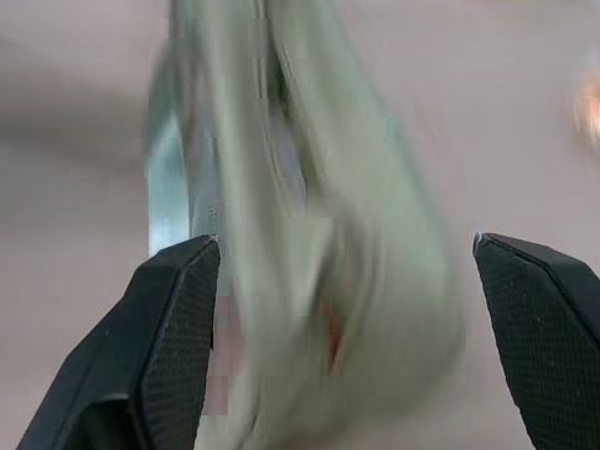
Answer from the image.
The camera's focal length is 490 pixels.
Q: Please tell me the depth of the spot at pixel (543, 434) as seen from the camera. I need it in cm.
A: Around 7.8 cm.
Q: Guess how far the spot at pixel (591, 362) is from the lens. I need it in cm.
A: About 6.5 cm from the camera.
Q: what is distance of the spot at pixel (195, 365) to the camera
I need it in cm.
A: Looks like 8.3 cm.
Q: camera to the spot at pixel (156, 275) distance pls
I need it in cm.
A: Its depth is about 7.8 cm.
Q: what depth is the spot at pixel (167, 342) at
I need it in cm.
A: 7.0 cm or so.
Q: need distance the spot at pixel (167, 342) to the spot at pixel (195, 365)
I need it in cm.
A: Just about 1.5 cm.
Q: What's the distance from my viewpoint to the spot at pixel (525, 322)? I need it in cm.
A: Close to 8.3 cm.
